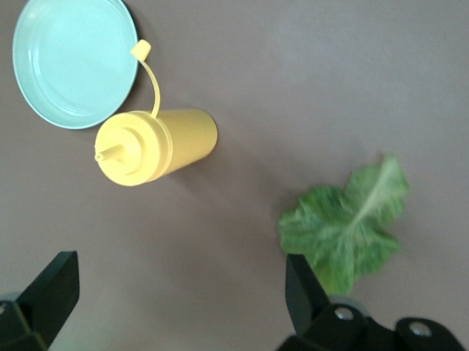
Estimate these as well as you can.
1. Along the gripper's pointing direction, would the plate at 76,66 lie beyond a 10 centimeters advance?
Yes
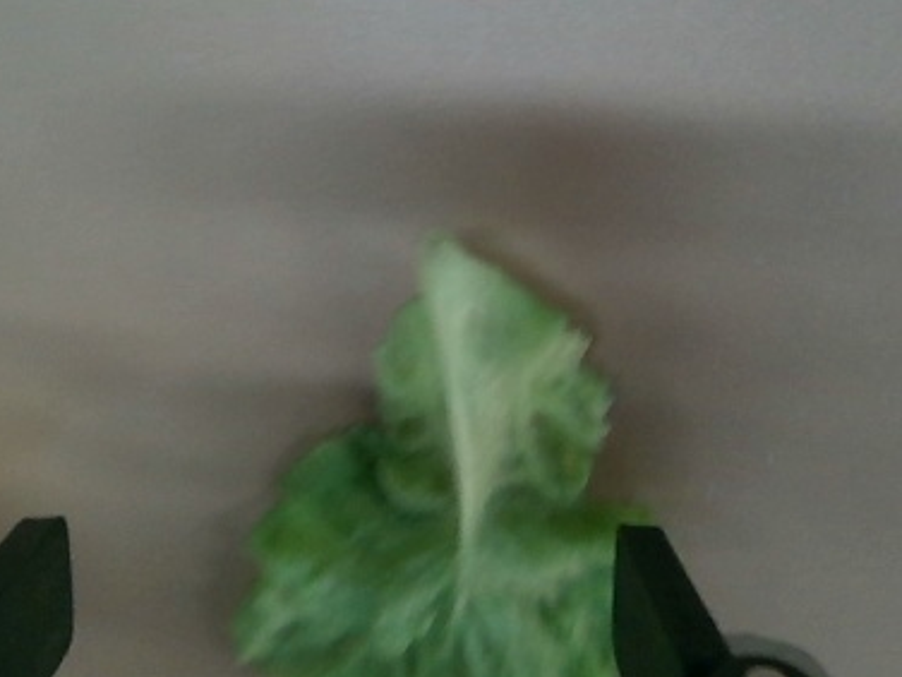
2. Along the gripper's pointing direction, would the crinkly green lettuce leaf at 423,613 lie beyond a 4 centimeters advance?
Yes
